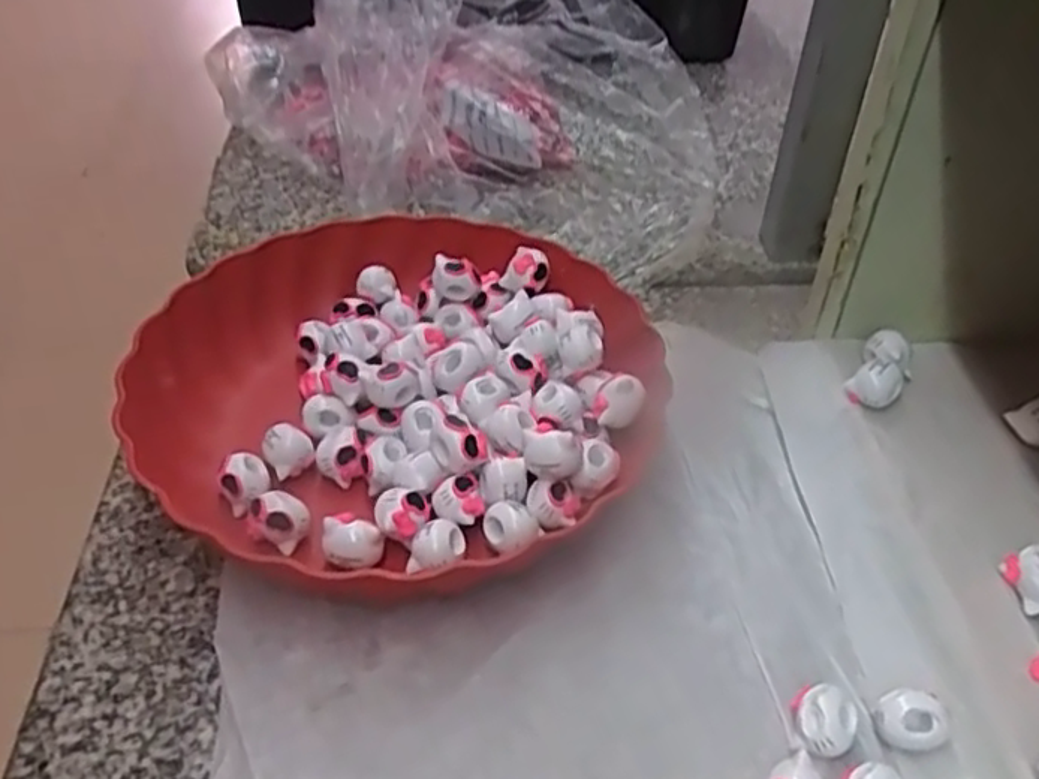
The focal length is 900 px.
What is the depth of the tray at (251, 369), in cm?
44.4
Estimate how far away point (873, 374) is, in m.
0.435
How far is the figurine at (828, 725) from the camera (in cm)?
33.2
